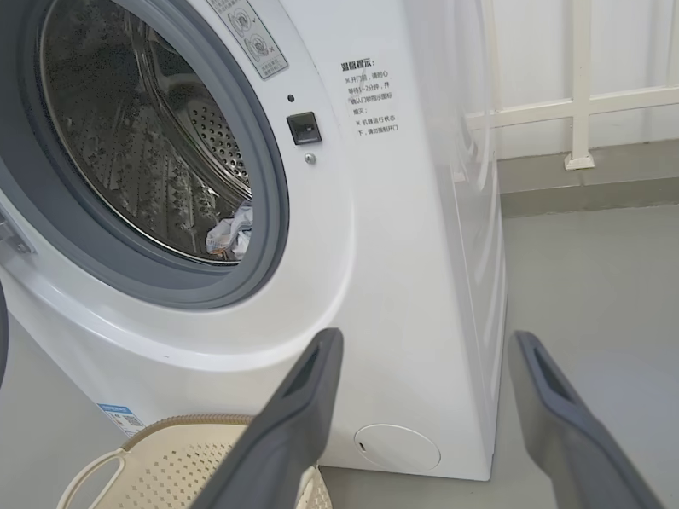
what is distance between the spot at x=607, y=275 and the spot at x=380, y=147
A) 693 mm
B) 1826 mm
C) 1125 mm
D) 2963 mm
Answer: A)
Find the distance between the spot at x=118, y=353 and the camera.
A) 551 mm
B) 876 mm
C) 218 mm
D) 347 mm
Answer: A)
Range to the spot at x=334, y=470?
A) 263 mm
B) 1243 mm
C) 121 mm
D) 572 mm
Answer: D)
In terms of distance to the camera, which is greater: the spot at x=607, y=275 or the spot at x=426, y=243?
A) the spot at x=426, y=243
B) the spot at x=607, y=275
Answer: B)
